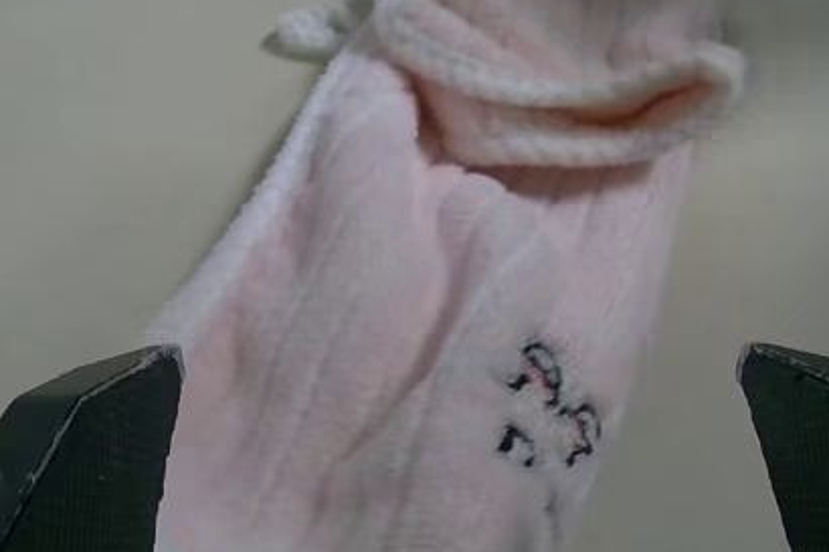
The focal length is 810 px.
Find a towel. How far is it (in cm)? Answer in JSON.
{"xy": [413, 330], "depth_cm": 17.2}
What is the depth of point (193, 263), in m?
0.20
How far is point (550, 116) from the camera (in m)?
0.22
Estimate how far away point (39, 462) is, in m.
0.07
